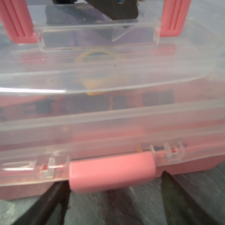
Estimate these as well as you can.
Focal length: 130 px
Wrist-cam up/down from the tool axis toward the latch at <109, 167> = up
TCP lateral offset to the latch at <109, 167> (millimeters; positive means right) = -3
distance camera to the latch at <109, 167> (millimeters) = 72
